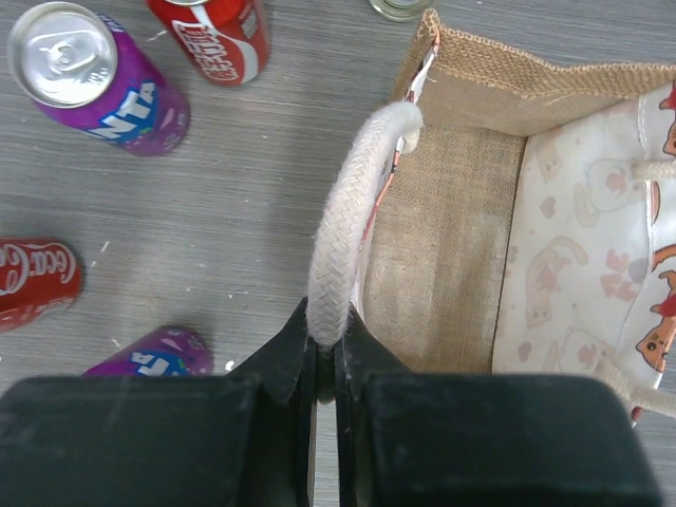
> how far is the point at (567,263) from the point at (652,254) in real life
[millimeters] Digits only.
53
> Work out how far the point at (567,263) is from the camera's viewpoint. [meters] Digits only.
0.260
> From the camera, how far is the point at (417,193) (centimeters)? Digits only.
33.4
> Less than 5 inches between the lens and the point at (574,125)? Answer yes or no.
No.
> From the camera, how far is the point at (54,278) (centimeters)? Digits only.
29.0
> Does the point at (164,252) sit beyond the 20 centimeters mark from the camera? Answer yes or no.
Yes.
